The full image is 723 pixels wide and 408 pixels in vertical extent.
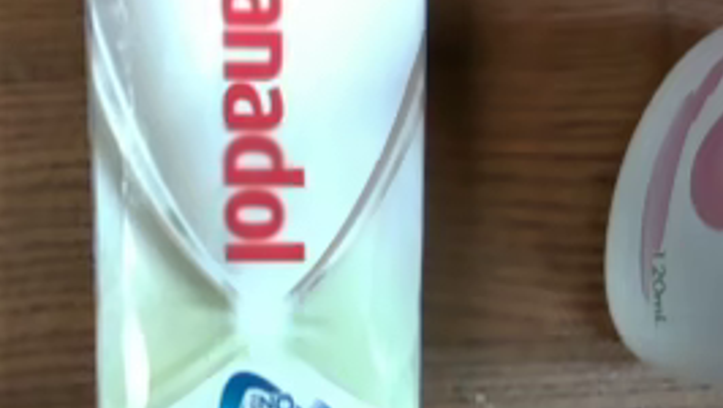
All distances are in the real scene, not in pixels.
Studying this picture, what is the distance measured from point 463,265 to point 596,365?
31mm

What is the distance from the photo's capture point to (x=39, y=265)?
0.481ft

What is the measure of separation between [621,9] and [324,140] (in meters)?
0.071

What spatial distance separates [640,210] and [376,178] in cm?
4.8

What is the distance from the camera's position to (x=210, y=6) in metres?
0.132

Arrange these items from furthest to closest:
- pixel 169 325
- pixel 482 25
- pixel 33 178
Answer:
pixel 482 25
pixel 33 178
pixel 169 325

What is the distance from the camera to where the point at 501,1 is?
0.171 m

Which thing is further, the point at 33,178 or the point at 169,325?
the point at 33,178

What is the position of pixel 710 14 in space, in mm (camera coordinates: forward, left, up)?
(180, -62, 34)

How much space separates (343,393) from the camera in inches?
5.11

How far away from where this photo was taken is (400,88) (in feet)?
0.451

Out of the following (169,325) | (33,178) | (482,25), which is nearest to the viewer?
(169,325)

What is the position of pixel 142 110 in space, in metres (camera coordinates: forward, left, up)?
(0.127, 0.032, 0.014)

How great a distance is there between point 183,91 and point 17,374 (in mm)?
59

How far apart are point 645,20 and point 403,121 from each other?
6.3cm

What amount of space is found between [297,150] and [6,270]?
0.056 metres

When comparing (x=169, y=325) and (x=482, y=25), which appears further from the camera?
(x=482, y=25)

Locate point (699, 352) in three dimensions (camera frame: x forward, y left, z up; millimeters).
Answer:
(142, -50, -23)

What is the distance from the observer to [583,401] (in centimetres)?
16.9

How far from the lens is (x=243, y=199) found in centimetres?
12.9

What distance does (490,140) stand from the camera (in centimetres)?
16.8

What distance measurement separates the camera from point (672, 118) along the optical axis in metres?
0.157
